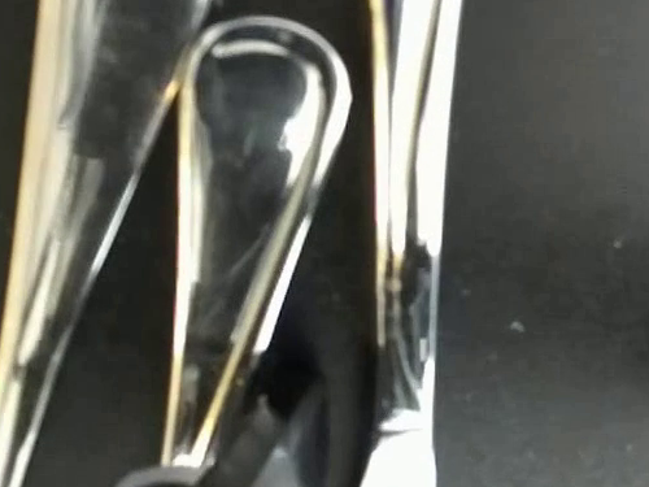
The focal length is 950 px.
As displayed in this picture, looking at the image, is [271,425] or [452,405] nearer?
[271,425]

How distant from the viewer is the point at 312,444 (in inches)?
5.79

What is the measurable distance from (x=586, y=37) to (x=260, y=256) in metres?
0.059

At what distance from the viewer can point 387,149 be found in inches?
5.64

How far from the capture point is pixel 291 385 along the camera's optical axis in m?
0.144

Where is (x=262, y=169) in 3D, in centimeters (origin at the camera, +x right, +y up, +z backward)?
(-0.9, 1.1, -14.2)

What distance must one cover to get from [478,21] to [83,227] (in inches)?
2.55

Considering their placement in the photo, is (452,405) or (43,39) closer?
(43,39)

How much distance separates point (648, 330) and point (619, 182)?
26 millimetres

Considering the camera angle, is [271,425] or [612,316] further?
[612,316]

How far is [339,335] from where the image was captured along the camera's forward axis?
0.150m

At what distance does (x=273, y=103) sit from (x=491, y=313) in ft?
0.157

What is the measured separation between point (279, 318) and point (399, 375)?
2.2 cm

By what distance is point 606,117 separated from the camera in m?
0.146

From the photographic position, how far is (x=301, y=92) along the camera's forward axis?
0.460 ft

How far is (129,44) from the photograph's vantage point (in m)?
0.136

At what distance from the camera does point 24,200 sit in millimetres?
139

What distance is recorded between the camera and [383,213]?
146 mm

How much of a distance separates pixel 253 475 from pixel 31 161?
0.055m

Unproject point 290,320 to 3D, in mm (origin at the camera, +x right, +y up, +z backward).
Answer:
(-5, -12, -148)

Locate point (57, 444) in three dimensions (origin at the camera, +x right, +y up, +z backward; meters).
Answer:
(-0.041, -0.031, -0.149)
